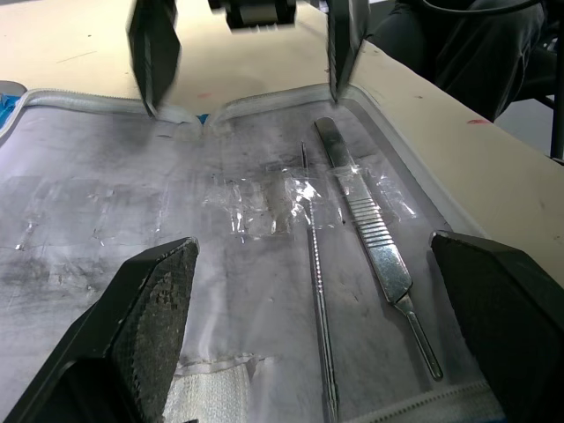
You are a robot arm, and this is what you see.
**Question:** Let me know how far beyond the thin straight probe at (317, 300) the surface at (340, 45) sits along the viewing direction.
**Answer:** 0.027 m

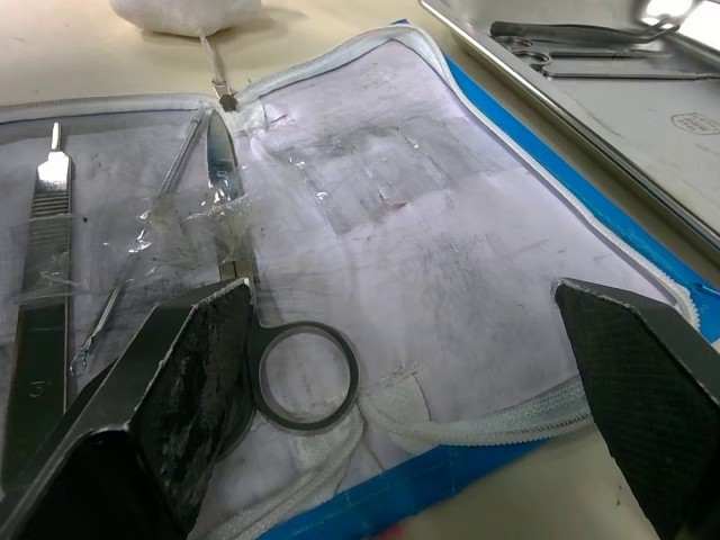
**Question:** Let me know how far beyond the surface at (352, 385) the surface at (236, 120) sits along the viewing direction.
**Answer:** 0.059 m

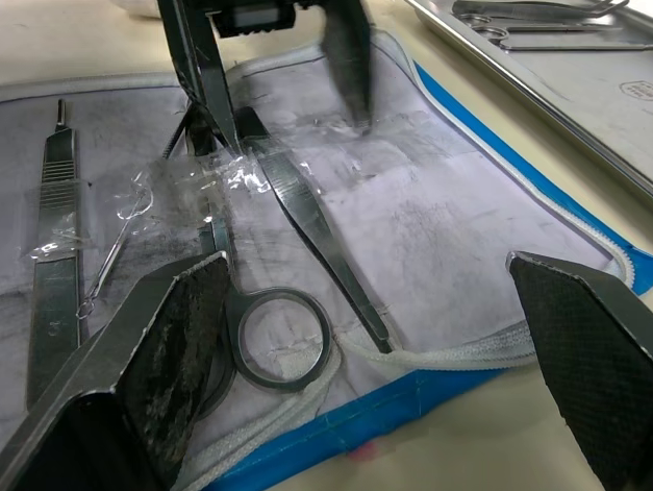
**Question:** Let me know how far beyond the surface at (160, 340) the surface at (128, 185) sits along the viewing direction.
**Answer:** 0.064 m

